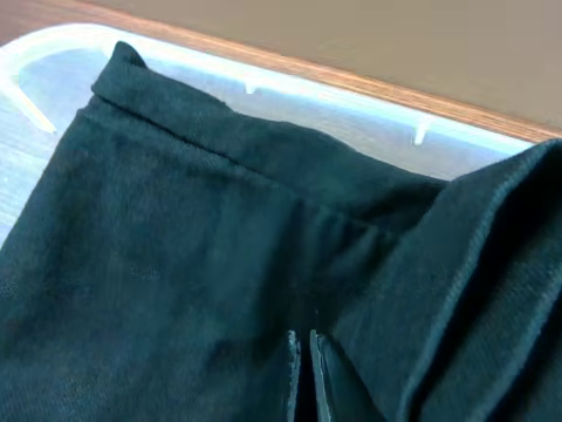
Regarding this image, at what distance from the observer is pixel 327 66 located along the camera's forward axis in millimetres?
321

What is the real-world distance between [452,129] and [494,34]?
0.226 feet

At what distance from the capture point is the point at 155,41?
0.377m

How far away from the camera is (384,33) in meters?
0.269

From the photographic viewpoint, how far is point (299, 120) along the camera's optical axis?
29.7cm

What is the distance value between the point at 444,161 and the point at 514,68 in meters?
0.075

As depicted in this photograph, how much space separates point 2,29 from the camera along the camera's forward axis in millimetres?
417

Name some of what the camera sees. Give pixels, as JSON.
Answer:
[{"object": "black garment", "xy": [203, 245]}]

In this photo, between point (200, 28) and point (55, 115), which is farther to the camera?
point (200, 28)

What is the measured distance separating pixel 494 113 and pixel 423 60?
0.068 meters

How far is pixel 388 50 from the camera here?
27.8 cm

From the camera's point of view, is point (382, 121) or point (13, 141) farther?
point (13, 141)

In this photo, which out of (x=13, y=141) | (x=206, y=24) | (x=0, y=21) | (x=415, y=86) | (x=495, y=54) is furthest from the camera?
(x=0, y=21)

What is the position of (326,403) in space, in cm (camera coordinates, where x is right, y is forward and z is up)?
(0.7, 6.0, -3.1)

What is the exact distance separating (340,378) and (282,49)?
1.039 feet

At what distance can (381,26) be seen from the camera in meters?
0.266

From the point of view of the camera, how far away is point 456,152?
0.262 metres

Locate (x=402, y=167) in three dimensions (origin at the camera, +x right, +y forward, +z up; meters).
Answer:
(0.086, 0.261, 0.031)
